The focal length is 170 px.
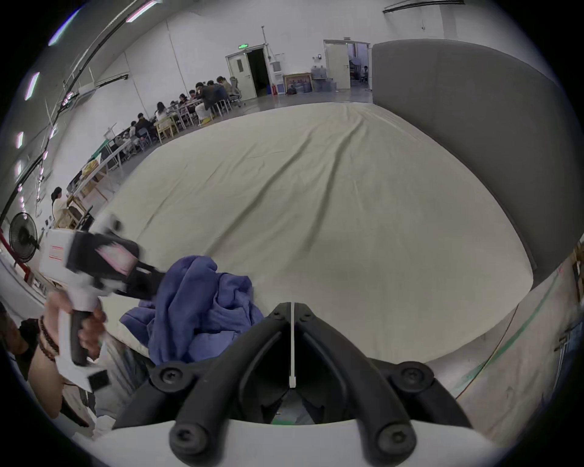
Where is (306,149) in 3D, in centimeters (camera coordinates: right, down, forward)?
(4.7, -27.6, 52.6)

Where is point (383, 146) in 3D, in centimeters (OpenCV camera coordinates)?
(31.6, -30.1, 49.6)

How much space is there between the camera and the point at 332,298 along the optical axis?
238 mm

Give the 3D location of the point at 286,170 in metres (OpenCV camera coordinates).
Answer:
(-0.014, -0.175, 0.457)

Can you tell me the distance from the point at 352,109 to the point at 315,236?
0.983m

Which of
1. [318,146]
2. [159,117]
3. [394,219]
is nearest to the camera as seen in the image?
[394,219]

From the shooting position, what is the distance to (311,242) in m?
0.302

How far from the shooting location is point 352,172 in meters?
0.417

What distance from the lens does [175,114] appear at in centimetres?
369.6

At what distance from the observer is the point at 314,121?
2.354 ft

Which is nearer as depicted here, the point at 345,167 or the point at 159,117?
the point at 345,167

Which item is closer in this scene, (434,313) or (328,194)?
(434,313)

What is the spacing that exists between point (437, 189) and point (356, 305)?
1.253 ft

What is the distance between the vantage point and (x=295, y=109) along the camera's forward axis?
962 mm

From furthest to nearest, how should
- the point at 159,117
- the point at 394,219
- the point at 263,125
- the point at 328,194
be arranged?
the point at 159,117 > the point at 263,125 > the point at 328,194 > the point at 394,219

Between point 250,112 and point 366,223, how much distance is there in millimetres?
4741

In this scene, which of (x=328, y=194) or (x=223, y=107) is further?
(x=223, y=107)

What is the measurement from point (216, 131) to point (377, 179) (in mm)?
1027

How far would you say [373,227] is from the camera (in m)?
0.304

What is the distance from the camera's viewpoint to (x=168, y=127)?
357.8cm

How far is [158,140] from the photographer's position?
4038 mm

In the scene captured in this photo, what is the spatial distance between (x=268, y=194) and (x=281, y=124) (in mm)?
573

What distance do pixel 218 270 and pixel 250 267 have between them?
61mm
